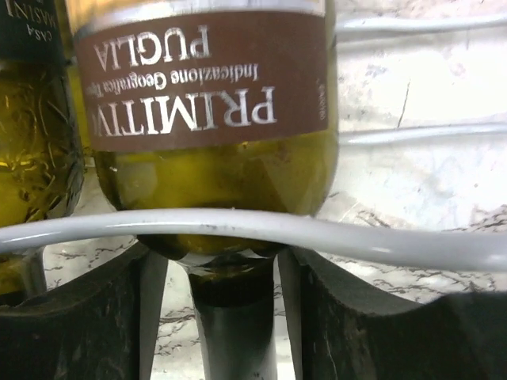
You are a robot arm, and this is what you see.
Operator: What is the Euclidean distance from the gripper fingertips to the wine bottle seen at (208,74)? Use cm. A rough figure will do.
Robot: Straight-line range from the fingertips to the wine bottle seen at (208,74): 9 centimetres.
